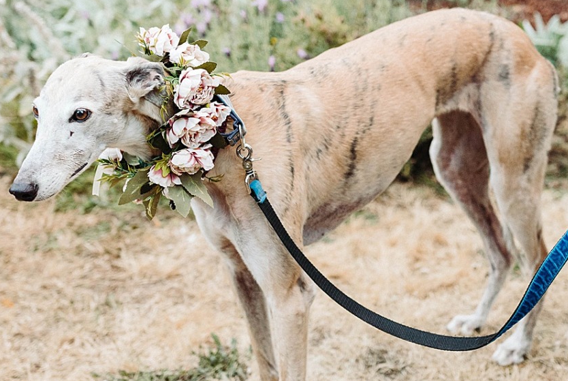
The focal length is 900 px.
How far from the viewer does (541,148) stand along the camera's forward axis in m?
2.80

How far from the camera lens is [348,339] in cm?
333

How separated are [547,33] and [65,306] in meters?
2.79

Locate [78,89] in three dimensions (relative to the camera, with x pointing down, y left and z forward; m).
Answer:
(-0.22, 0.45, 2.06)

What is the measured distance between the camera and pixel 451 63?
2.65 metres

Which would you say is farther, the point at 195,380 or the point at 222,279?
the point at 222,279

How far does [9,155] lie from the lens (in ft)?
16.0

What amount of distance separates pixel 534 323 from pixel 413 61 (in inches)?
44.0

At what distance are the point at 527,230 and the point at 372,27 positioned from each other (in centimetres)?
182

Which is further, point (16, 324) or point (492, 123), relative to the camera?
point (16, 324)

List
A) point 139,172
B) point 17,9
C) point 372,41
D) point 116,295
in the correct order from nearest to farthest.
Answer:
point 139,172, point 372,41, point 116,295, point 17,9

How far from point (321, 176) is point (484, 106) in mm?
662

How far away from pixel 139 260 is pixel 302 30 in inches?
51.4

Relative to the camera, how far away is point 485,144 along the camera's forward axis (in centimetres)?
283

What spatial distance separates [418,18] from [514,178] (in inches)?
22.9

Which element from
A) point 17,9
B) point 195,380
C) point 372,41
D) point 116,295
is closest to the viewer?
point 372,41

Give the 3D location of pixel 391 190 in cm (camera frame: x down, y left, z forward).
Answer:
(0, -53, 440)

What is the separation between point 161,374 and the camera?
320 cm

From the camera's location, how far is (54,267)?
3986mm

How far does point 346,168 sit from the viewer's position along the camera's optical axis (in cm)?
248

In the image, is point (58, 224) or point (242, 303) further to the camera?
point (58, 224)

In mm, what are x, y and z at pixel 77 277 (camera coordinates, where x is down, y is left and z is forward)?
(360, 852, 3915)

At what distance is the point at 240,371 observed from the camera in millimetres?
3165
